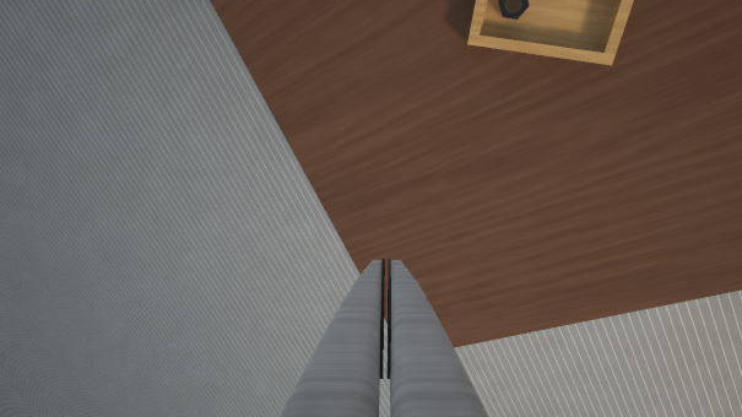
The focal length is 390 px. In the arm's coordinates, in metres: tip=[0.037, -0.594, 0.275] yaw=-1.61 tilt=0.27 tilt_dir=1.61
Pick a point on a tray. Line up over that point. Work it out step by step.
Tray: at (556, 15)
Spot straight below the gripper: (460, 131)
Gap right in the picture ≈ 0.062 m
Gap up in the picture ≈ 0.092 m
Picture right, in the arm's axes = (cos(yaw), sin(yaw)) = (cos(-1.61), sin(-1.61)) = (-0.039, -0.999)
Picture up, in the arm's axes = (-sin(yaw), cos(yaw)) = (0.999, -0.039)
Move = gap right * picture right + gap up * picture up = 0.062 * (-0.039, -0.999) + 0.092 * (0.999, -0.039) = (0.089, -0.066) m
New position = tip + move = (0.037, -0.594) + (0.089, -0.066) = (0.126, -0.660) m
Length of the move = sqrt(0.089^2 + (-0.066)^2) = 0.111 m
Lined up before moving (within 0.02 m)? 0.111 >= 0.02, so no
